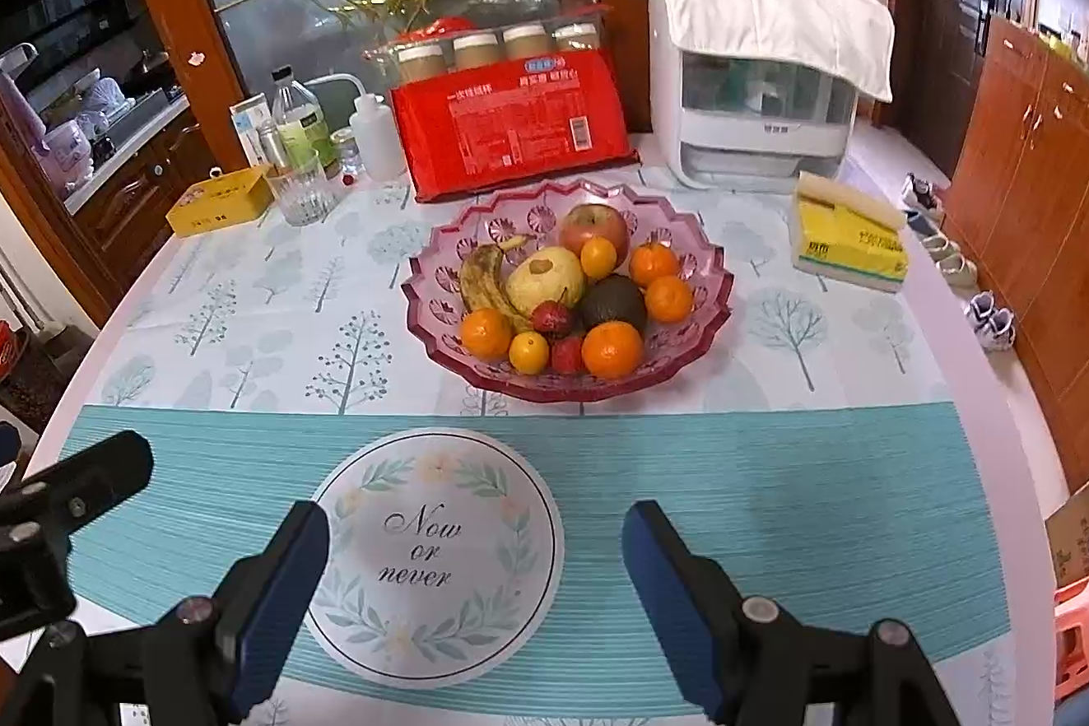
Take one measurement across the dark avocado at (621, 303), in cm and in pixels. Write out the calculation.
Actual size ≈ 5.1 cm
Edges: (582, 300), (644, 305)
Apparent size = √((644 − 582)² + (305 − 300)²) = 62 px
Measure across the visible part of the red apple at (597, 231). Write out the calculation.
Actual size ≈ 6.1 cm
Edges: (562, 223), (628, 239)
Apparent size = √((628 − 562)² + (239 − 223)²) = 68 px
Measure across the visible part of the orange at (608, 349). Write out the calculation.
Actual size ≈ 4.4 cm
Edges: (582, 349), (642, 349)
Apparent size = 642 − 582 = 60 px
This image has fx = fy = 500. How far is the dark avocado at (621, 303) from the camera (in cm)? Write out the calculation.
Distance = focal length × actual size / apparent size = 500 × 5.1 / 62 = 41.1 cm
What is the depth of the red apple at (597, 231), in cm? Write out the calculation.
Distance = focal length × actual size / apparent size = 500 × 6.1 / 68 = 44.9 cm
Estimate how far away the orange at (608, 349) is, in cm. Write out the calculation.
Distance = focal length × actual size / apparent size = 500 × 4.4 / 60 = 36.7 cm
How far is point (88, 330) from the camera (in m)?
1.266
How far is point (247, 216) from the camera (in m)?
0.694
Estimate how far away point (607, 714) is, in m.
0.254
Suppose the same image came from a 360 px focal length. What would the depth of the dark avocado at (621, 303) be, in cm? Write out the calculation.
Distance = focal length × actual size / apparent size = 360 × 5.1 / 62 = 29.6 cm
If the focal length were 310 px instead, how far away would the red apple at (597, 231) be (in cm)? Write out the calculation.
Distance = focal length × actual size / apparent size = 310 × 6.1 / 68 = 27.8 cm
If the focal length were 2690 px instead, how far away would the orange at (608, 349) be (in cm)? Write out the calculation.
Distance = focal length × actual size / apparent size = 2690 × 4.4 / 60 = 197.3 cm
